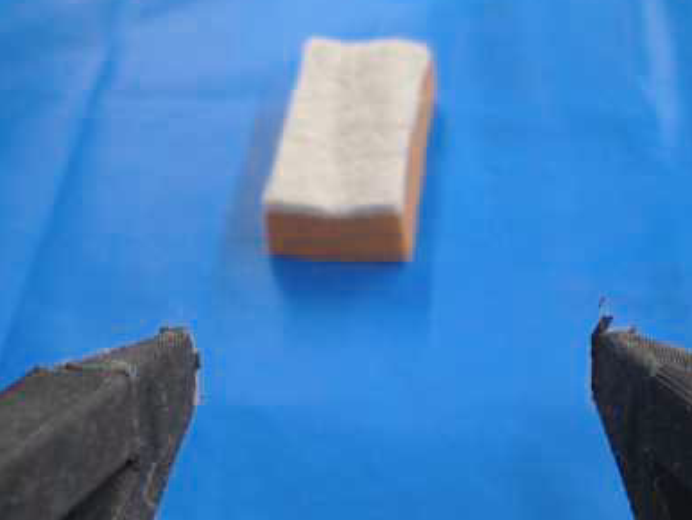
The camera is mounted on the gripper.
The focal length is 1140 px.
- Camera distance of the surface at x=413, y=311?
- 43.6cm
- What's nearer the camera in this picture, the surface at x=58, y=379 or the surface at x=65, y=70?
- the surface at x=58, y=379
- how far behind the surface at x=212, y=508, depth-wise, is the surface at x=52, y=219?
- 10.2cm
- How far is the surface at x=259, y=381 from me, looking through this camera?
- 41.8cm
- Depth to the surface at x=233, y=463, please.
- 39.3cm
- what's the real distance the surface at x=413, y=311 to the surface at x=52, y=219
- 16.0cm
